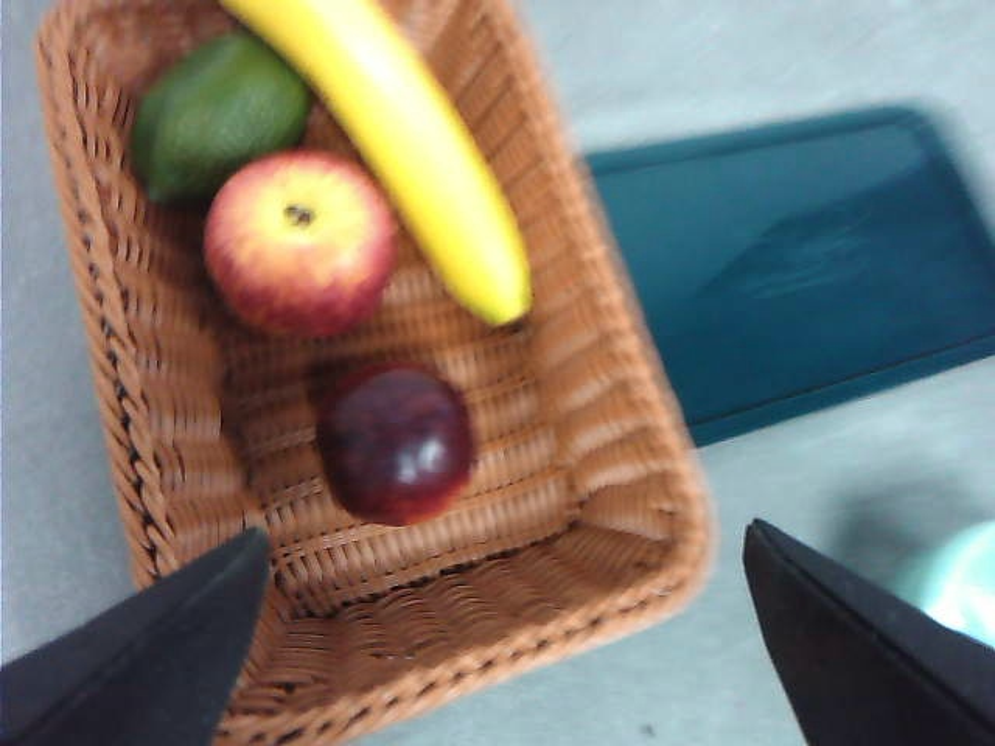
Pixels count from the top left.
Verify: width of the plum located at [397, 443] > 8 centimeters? No
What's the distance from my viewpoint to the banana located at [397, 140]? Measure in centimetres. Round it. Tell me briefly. Maybe 28 centimeters.
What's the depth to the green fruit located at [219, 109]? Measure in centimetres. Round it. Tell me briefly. Around 27 centimeters.
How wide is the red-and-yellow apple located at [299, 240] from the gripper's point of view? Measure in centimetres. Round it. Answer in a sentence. I'd say 7 centimeters.
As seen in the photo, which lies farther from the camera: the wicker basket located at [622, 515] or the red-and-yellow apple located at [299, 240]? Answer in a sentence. The wicker basket is more distant.
